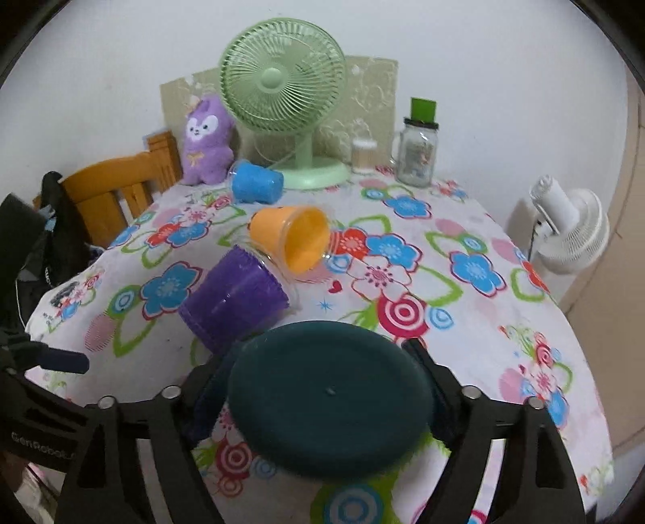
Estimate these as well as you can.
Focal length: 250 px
So how far away from us is the green fan in this picture in inches? Answer 'n/a' if you can't see it.
The estimated depth of the green fan from the camera is 11.1 inches.
Point to the blue cup, then give the depth in inches. Answer 'n/a' if you can't see it.
[256, 185], 14.8 inches
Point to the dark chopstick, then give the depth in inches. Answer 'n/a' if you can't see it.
n/a
Find the real distance, not the image one, between the spot at pixel [441, 128] and the wooden chair at [117, 189]. Report lengths in inches. Answer 'n/a' if you can't see it.
The actual distance between the spot at pixel [441, 128] and the wooden chair at [117, 189] is close to 39.2 inches.
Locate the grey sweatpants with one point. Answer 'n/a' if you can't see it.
n/a
Find an orange cup. Give the pixel, then the depth in inches. Answer 'n/a' if you can't see it.
[294, 242], 10.5 inches
Range to the spot at pixel [183, 89] in inches?
The distance from the camera to the spot at pixel [183, 89] is 16.9 inches.
